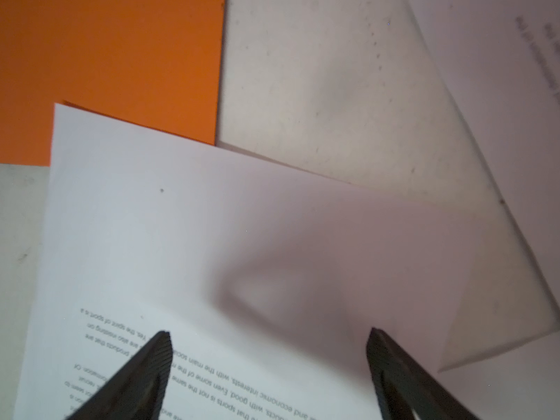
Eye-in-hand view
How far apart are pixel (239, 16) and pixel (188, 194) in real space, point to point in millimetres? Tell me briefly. That's roughly 81 millimeters.
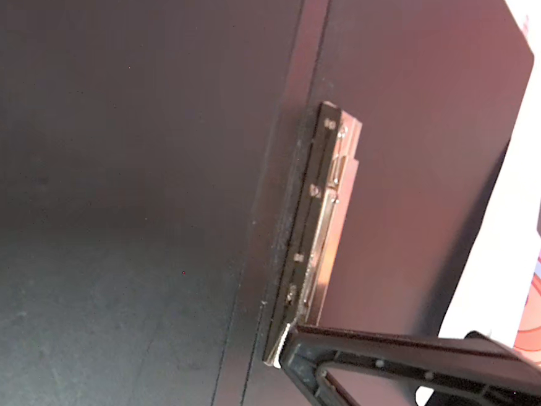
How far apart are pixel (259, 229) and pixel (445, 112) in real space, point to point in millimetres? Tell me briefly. That's roughly 180 millimeters.
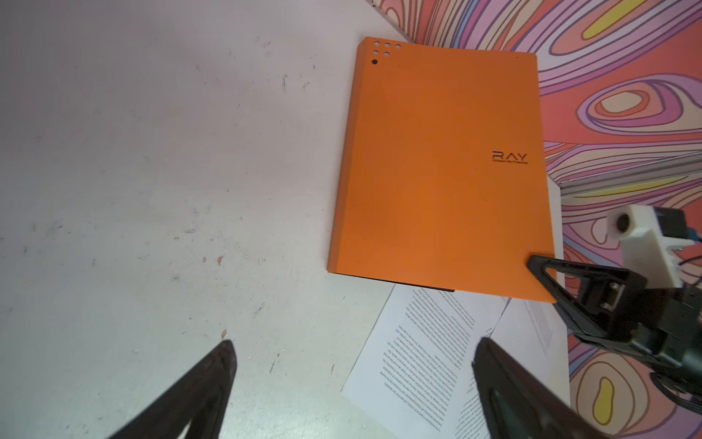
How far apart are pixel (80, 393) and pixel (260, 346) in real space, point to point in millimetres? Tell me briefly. That's roughly 121 millimeters.
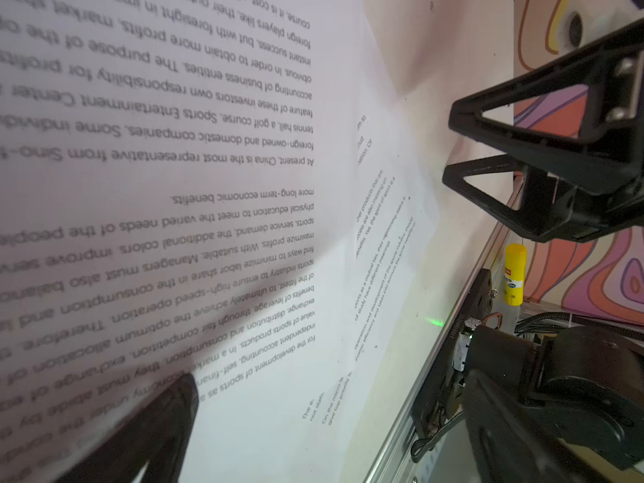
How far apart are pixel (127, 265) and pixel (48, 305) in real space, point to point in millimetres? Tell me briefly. That's roughly 19 millimeters.
